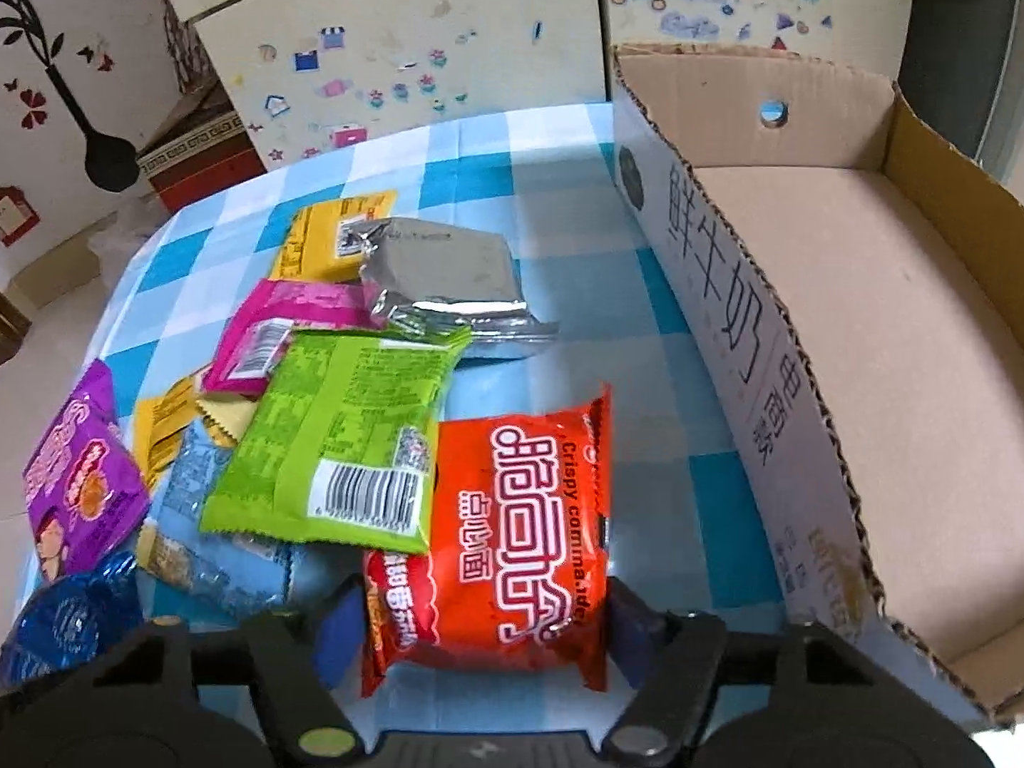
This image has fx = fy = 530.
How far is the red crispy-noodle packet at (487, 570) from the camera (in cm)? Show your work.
Physical span ≈ 7.3 cm
Opposite edges: (487, 417), (487, 667)
Span in pixels = 667 - 417 = 250 px
Depth = focal length × physical span / span in pixels = 530 × 7.3 / 250 = 15.5 cm
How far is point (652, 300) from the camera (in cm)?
21.5
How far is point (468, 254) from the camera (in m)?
0.201
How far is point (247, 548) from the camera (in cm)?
16.4
